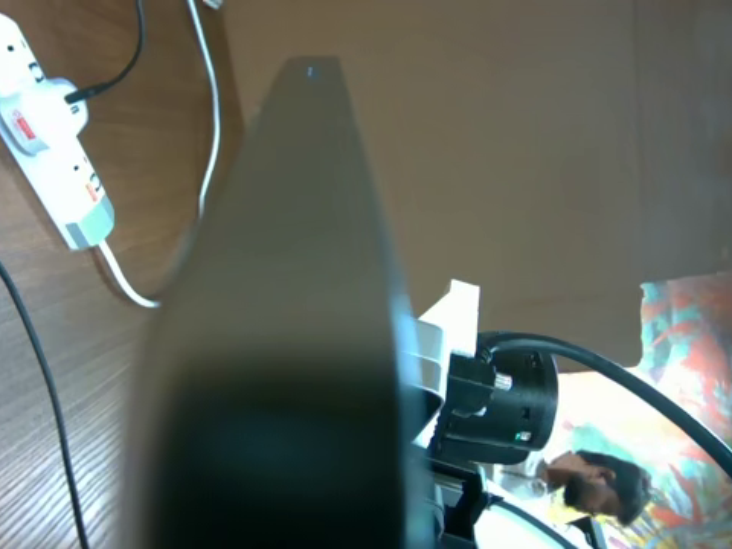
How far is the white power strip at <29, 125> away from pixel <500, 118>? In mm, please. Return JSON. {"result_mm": 666}
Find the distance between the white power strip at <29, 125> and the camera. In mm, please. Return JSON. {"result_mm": 366}
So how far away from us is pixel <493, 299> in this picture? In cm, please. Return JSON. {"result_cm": 89.2}
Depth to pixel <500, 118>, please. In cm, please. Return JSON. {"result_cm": 81.0}
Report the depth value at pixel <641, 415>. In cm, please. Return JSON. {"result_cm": 233.4}
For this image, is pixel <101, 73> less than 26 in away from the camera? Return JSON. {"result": true}
